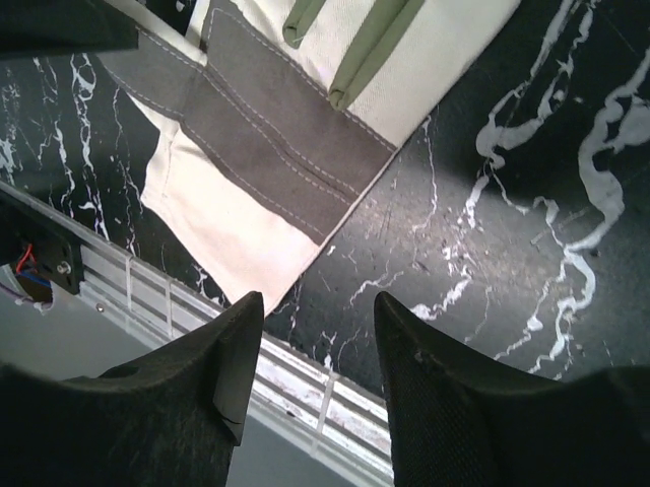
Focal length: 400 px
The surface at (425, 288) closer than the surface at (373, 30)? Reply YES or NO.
NO
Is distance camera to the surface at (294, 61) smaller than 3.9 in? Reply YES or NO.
NO
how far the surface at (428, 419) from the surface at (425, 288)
My estimate is 5.8 in.
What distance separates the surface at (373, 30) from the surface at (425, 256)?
My estimate is 4.4 in.
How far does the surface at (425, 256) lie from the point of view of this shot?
8.3 in or so.
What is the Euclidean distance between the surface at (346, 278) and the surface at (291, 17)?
Roughly 5.6 in in a straight line.
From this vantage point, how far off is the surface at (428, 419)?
Maybe 3.0 in.
